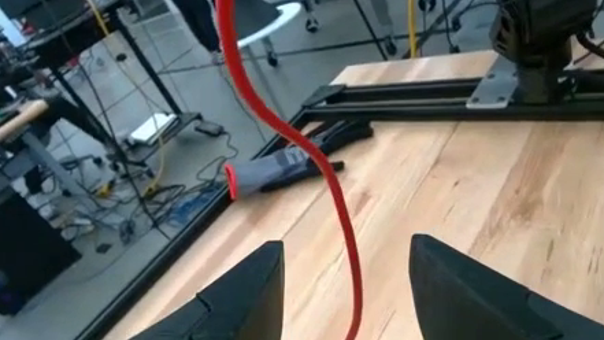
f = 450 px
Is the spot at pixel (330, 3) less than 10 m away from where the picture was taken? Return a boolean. true
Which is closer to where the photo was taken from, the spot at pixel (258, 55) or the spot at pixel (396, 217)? The spot at pixel (396, 217) is nearer.
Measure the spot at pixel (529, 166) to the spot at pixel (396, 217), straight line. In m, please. Just about 0.15 m.
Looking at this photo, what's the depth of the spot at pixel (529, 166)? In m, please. Around 0.46 m.
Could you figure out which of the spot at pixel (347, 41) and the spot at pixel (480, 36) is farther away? I think the spot at pixel (347, 41).
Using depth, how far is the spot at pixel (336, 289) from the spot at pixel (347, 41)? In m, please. Roughly 3.09 m.
